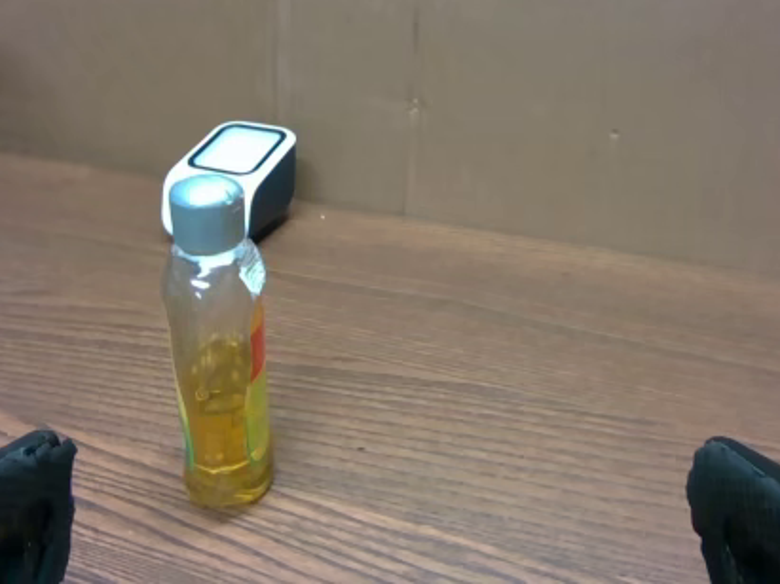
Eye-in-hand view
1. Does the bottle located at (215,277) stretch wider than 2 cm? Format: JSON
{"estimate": true}
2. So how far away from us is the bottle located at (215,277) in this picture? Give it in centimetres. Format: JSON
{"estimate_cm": 26.3}
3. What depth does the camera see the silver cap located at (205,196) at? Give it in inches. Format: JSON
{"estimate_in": 10.0}
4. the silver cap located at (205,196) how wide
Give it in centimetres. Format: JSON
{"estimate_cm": 2.9}
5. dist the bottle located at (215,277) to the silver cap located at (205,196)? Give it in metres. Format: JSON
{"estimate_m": 0.036}
